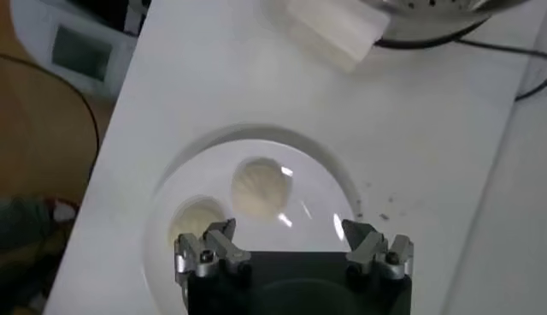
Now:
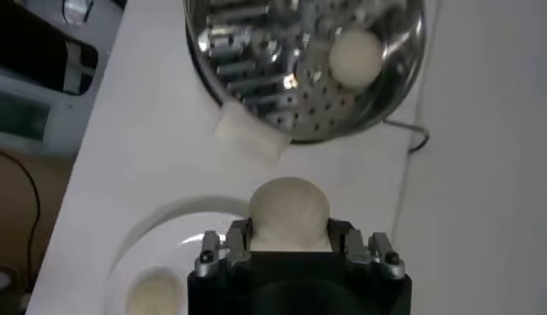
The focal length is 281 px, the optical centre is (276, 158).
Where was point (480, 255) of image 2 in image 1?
out of view
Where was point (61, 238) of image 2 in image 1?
[110, 151]
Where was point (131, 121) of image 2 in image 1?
[187, 30]
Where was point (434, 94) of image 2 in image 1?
out of view
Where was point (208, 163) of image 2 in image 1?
[268, 86]
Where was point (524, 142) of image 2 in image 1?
out of view
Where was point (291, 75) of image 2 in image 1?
out of view
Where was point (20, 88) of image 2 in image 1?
[86, 26]
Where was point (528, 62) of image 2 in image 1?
out of view
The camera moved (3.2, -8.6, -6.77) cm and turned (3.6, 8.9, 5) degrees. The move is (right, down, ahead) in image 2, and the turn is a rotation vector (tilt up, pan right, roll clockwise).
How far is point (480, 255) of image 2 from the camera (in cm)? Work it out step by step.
Same point in image 1: out of view, so can't triangulate
Depth ≈ 62.3 cm
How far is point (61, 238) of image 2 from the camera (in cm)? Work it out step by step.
Same point in image 1: (110, 151)
Lens distortion: small
With the camera's turn undone = (110, 151) rotated by (-3.6, -8.9, -5) degrees = (45, 187)
Parallax in y = 187 - 238 = -51 px
Pixels from centre = 187 - 158 = 29 px
Depth = (focal length × move down - pixels from centre × move ahead) / parallax = (281 × (-8.6) - 29 × (-6.77)) / (-51) = (-2416.6 - (-196.33)) / (-51) = -2220.27 / (-51) = 43.5 cm
